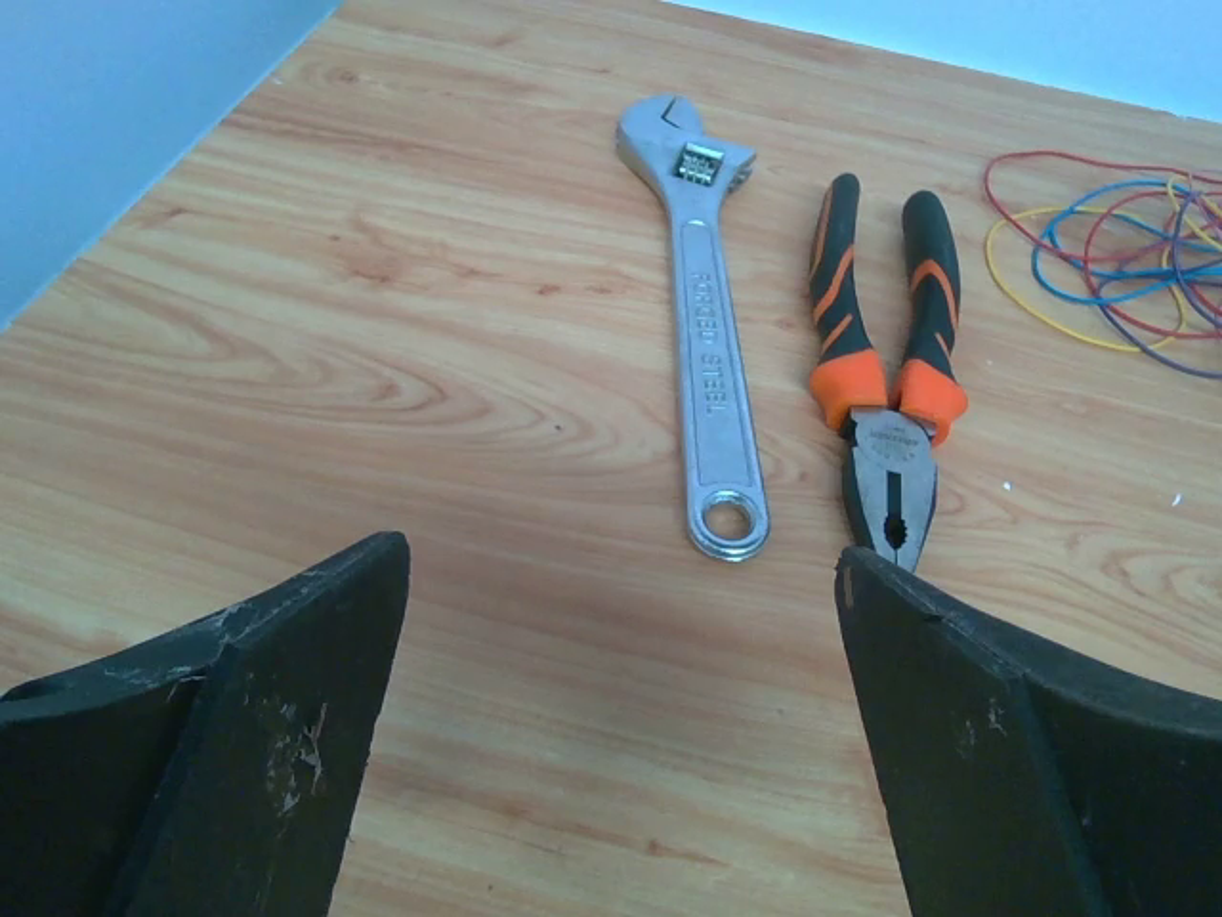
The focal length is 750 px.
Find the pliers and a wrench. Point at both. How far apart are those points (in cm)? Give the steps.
Pliers: at (892, 434), depth ~ 25.2 cm
Wrench: at (690, 167), depth ~ 33.7 cm
Difference in the image plane ~ 13.9 cm
Depth difference = 33.7 - 25.2 = 8.5 cm
Straight-line distance = sqrt(difference in the image plane**2 + depth difference**2) = sqrt(13.9**2 + 8.5**2) = 16.3 cm
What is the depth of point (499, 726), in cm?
20.2
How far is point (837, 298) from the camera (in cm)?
28.3
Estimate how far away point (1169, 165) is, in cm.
39.8
